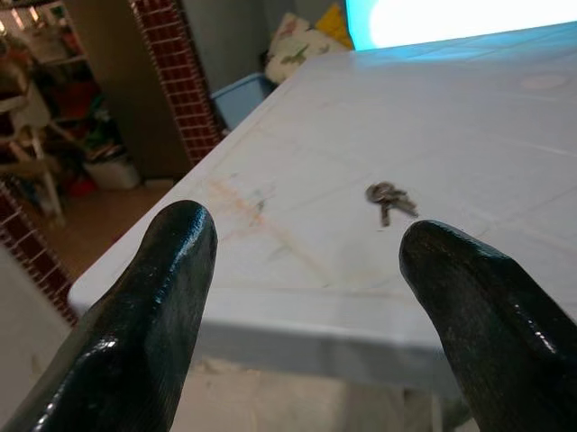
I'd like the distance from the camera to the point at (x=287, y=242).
27.7 cm

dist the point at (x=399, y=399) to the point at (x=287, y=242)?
75.8 cm

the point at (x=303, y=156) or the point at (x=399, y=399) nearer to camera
the point at (x=303, y=156)

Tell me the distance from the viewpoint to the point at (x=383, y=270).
23.2 cm

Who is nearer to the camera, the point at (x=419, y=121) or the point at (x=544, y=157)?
the point at (x=544, y=157)

